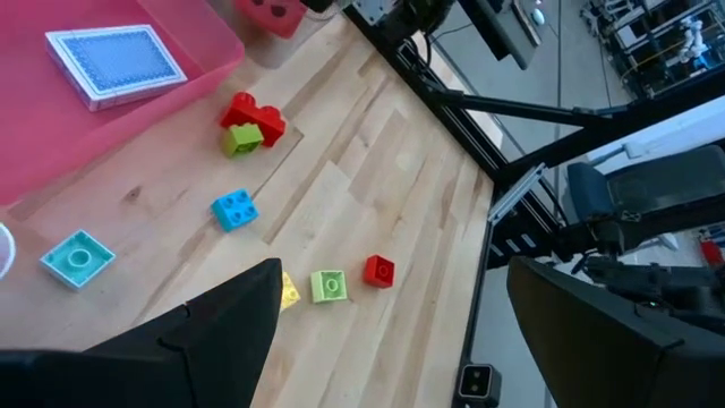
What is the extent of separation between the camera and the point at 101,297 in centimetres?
28.2

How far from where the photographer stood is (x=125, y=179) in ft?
1.052

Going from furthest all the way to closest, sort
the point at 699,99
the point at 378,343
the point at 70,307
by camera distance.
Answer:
the point at 699,99 → the point at 378,343 → the point at 70,307

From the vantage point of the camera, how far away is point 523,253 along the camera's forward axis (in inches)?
33.98

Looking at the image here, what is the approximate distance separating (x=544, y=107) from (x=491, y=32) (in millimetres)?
457

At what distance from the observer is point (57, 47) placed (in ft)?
0.989

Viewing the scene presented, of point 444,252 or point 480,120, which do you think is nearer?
point 444,252

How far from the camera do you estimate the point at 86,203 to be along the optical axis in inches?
11.66

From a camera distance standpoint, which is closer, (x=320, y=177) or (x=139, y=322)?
(x=139, y=322)

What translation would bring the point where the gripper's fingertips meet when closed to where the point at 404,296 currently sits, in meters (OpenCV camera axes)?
(0.043, 0.100, 0.381)

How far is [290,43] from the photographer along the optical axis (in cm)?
51.0

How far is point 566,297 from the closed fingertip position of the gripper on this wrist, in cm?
4.5

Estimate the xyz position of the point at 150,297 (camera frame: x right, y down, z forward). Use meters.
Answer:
(-0.179, 0.075, 0.303)

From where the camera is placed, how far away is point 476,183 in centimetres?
72.1

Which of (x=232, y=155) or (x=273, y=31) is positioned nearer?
(x=232, y=155)

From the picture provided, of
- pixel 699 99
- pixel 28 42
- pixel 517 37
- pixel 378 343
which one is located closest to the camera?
pixel 28 42

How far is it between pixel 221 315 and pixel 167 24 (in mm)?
430

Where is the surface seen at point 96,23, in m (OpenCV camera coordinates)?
(-0.260, -0.178, 0.351)

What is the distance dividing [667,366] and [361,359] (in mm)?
390

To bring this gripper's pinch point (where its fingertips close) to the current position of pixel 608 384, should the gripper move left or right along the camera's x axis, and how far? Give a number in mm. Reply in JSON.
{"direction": "right", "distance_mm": 37}

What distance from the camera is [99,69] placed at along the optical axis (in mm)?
317

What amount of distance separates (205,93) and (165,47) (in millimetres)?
55

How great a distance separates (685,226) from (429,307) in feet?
1.860

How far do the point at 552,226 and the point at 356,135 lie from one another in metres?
0.545

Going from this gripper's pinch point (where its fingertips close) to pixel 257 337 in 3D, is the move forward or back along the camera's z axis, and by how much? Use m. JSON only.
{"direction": "back", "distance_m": 0.023}

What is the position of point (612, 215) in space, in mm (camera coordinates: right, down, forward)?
(521, 18, 768)

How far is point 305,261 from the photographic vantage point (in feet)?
1.350
